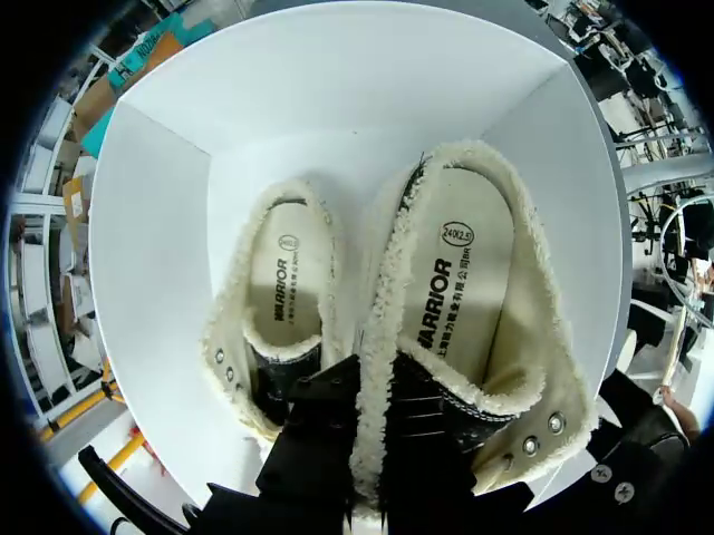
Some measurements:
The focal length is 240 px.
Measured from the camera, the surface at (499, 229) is 119 millimeters away.
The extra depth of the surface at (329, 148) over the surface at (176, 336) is 50 millimeters.
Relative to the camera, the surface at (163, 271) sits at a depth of 134 millimeters.
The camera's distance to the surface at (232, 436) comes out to 184 millimeters.
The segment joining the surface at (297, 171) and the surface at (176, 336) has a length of 177 millimeters.
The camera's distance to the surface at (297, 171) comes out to 192 millimeters.
